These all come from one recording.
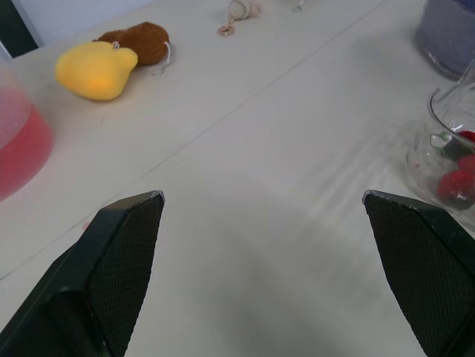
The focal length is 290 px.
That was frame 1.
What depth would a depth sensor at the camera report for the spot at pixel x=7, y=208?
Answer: 0.272 meters
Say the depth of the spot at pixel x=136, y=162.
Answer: 0.300 meters
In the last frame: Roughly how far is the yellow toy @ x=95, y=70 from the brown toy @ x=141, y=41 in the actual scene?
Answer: 0.090 meters
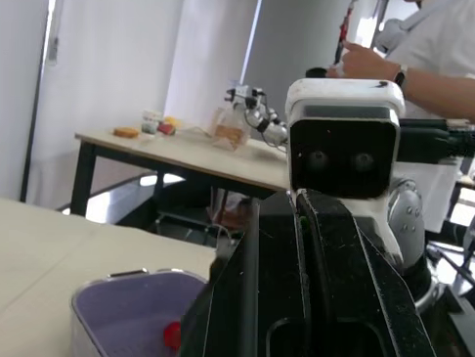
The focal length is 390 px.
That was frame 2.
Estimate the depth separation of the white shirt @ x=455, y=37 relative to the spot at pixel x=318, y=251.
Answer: 0.787 meters
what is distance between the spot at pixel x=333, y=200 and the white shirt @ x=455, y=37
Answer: 0.972 meters
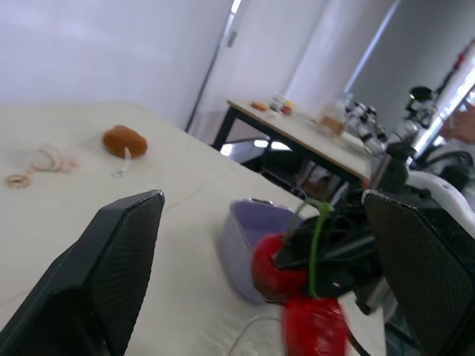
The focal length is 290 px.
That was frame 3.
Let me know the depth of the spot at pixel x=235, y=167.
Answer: 0.785 meters
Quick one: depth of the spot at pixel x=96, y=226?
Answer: 0.069 meters
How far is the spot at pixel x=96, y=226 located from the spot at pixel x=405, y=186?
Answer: 0.135 meters
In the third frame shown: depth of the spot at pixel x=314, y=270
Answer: 0.111 meters
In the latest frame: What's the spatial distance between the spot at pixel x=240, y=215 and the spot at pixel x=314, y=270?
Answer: 0.366 meters
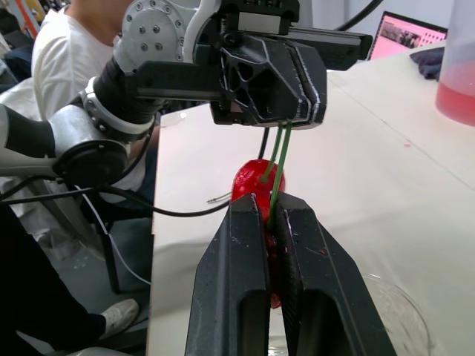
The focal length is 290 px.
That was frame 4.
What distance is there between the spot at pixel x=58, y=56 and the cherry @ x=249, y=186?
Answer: 0.786 meters
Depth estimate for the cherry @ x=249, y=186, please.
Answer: 0.098 meters
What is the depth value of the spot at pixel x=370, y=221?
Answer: 0.324 meters
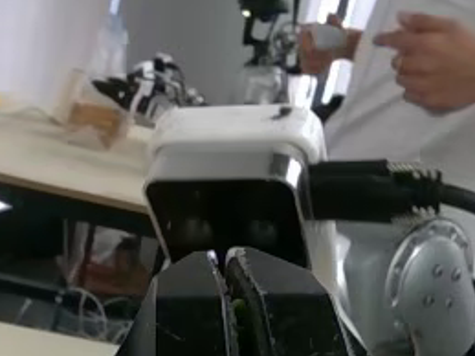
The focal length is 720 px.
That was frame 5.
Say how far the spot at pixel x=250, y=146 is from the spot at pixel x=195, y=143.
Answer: 0.015 meters
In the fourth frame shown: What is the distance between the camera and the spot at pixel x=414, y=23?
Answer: 0.808 meters
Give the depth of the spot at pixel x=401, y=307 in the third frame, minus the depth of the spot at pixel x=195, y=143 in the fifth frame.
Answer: -0.113 meters
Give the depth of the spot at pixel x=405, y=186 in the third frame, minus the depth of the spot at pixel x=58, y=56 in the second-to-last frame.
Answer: -0.547 meters
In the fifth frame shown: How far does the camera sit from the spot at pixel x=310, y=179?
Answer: 0.192 meters
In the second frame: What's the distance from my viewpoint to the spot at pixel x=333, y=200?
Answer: 0.081 meters
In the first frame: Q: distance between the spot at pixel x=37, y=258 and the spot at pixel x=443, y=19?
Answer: 0.498 meters
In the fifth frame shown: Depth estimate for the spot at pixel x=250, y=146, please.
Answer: 0.189 meters
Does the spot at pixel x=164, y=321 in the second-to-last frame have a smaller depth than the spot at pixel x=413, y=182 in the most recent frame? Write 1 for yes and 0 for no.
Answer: 0
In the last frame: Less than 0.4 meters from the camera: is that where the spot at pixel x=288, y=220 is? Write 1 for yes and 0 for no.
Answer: 1
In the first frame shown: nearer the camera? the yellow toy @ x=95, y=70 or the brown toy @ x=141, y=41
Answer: The yellow toy
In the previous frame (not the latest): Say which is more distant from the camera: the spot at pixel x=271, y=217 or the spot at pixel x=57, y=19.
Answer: The spot at pixel x=57, y=19
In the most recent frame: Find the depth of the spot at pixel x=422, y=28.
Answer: 0.854 meters
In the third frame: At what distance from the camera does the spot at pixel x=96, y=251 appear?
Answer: 0.061 meters
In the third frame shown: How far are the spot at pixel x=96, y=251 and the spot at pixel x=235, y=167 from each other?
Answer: 0.726 meters
